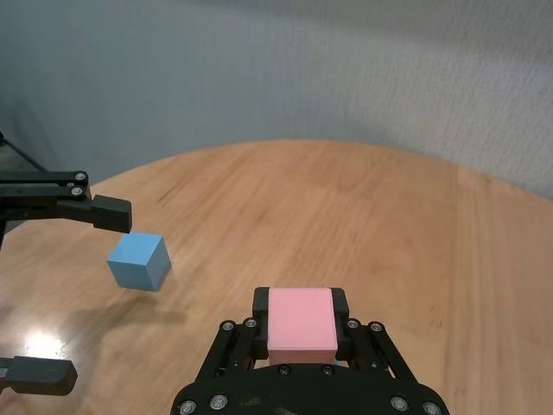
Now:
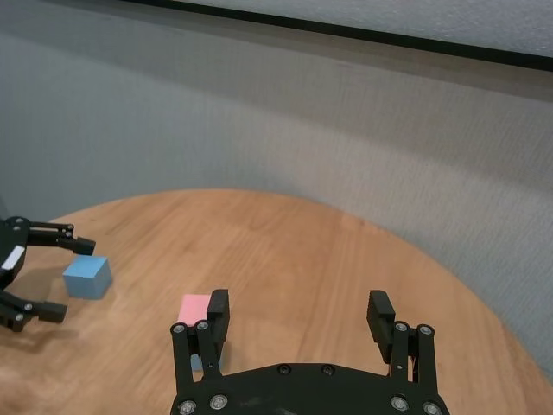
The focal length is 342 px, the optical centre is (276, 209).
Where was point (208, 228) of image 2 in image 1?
[285, 191]
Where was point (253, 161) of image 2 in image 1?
[331, 103]
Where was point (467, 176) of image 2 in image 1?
out of view
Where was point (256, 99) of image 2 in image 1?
[338, 16]
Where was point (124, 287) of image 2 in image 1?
[187, 273]
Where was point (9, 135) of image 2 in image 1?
[57, 95]
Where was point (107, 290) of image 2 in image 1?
[165, 278]
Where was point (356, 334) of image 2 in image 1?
[526, 349]
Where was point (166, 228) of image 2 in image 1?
[231, 192]
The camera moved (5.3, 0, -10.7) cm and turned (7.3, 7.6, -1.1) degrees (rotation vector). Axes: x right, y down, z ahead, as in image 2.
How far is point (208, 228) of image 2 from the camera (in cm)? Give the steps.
In image 1: (285, 191)
Lens distortion: small
Without the rotation = (285, 191) rotated by (-7.3, -7.6, 1.1) degrees = (239, 234)
Disparity in x = 239 - 208 = 31 px
Pixels from centre = 239 - 276 = -37 px
Depth = (focal length * move right - pixels from centre * move ahead) / disparity = (342 * 5.3 - (-37) * (-10.7)) / 31 = (1812.6 - 395.9) / 31 = 1416.7 / 31 = 45.7 cm
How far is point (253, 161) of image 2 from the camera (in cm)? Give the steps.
In image 1: (331, 103)
Lens distortion: small
Without the rotation = (331, 103) rotated by (-7.3, -7.6, 1.1) degrees = (286, 151)
Disparity in x = 286 - 253 = 33 px
Pixels from centre = 286 - 276 = 10 px
Depth = (focal length * move right - pixels from centre * move ahead) / disparity = (342 * 5.3 - 10 * (-10.7)) / 33 = (1812.6 - (-107)) / 33 = 1919.6 / 33 = 58.2 cm
